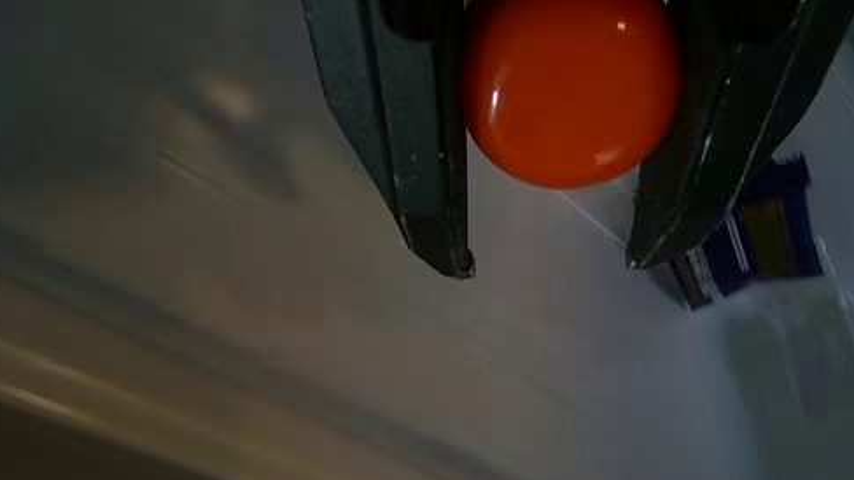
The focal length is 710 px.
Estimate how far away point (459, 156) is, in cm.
8.1
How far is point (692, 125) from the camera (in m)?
0.08
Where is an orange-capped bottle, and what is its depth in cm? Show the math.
Pixel: (571, 48)
Edge pixels: (465, 51), (677, 49)
Apparent size = √((677 − 465)² + (51 − 49)²) = 212 px
True size ≈ 2.3 cm
Depth = focal length × true size ÷ apparent size = 710 × 2.3 ÷ 212 = 7.7 cm
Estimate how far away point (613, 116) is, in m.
0.08
